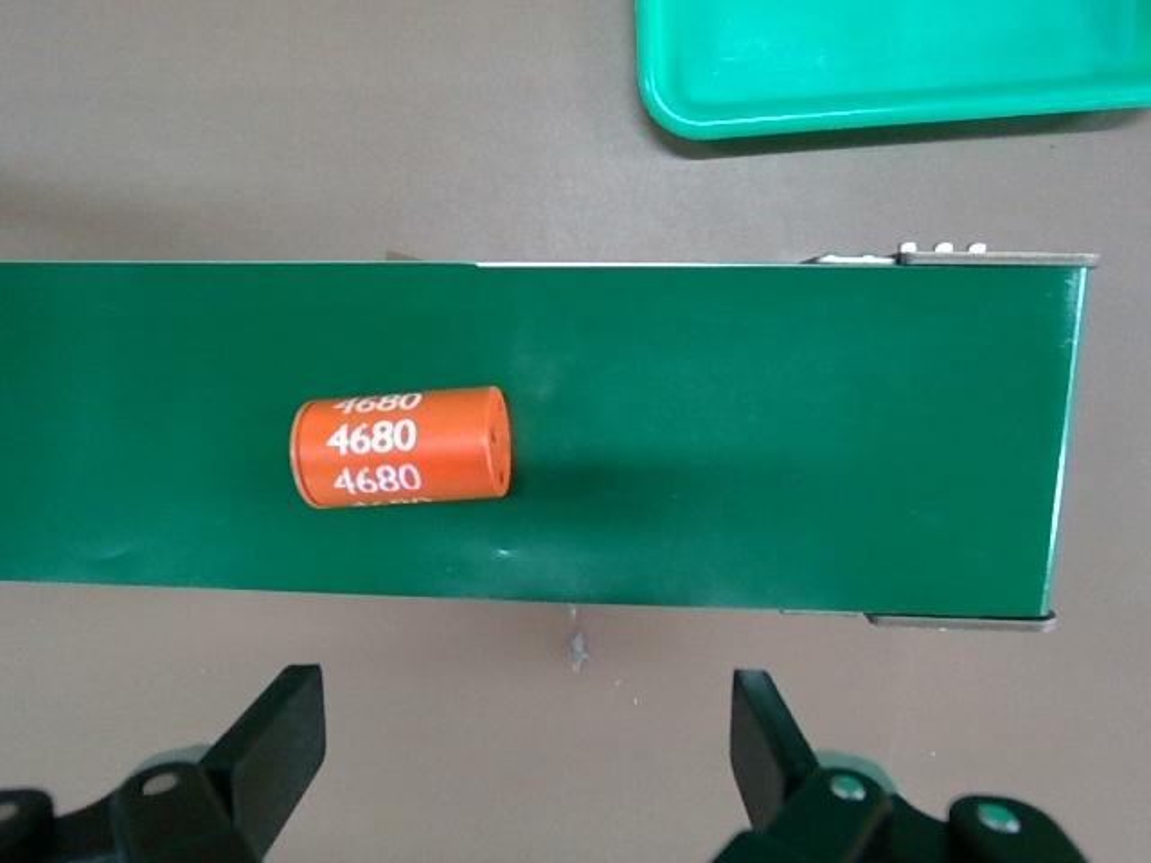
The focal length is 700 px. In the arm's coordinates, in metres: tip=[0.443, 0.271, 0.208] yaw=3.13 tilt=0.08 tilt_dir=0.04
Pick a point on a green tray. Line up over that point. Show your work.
Green tray: at (898, 74)
Where the gripper would land: (578, 530)
Error right in the image: about 0.152 m
Error up in the image: about 0.211 m
Image right, in the arm's axes = (cos(yaw), sin(yaw)) = (cos(3.13), sin(3.13)) = (-1.000, 0.012)
Image up, in the arm's axes = (-sin(yaw), cos(yaw)) = (-0.012, -1.000)
Move = error right * image right + error up * image up = 0.152 * (-1.000, 0.012) + 0.211 * (-0.012, -1.000) = (-0.155, -0.209) m
Goal = tip + move = (0.443, 0.271) + (-0.155, -0.209) = (0.288, 0.062) m
Length of the move = sqrt((-0.155)^2 + (-0.209)^2) = 0.260 m
Lined up already (within 0.02 m)? 0.260 >= 0.02, so no
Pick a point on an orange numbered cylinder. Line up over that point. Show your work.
Orange numbered cylinder: at (403, 448)
Where the gripper would land: (578, 530)
Error right in the image: about -0.063 m
Error up in the image: about 0.042 m
Image right, in the arm's axes = (cos(yaw), sin(yaw)) = (cos(3.13), sin(3.13)) = (-1.000, 0.012)
Image up, in the arm's axes = (-sin(yaw), cos(yaw)) = (-0.012, -1.000)
Move = error right * image right + error up * image up = -0.063 * (-1.000, 0.012) + 0.042 * (-0.012, -1.000) = (0.062, -0.043) m
Goal = tip + move = (0.443, 0.271) + (0.062, -0.043) = (0.505, 0.228) m
Length of the move = sqrt(0.062^2 + (-0.043)^2) = 0.075 m
Lined up already (within 0.02 m)? 0.075 >= 0.02, so no
